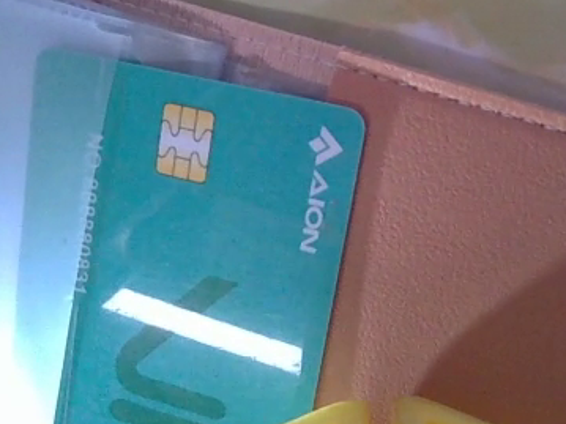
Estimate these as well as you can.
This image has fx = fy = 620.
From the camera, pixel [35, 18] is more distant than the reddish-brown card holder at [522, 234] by 0.9 inches.
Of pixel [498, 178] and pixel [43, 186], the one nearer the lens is pixel [498, 178].
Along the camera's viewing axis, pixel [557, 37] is 3.2 inches out.
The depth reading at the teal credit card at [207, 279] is 4.1 inches.
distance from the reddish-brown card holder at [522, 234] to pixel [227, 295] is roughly 1.9 inches
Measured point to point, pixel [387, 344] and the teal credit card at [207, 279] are 1.2 inches apart.
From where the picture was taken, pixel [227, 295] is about 4.0 inches away.
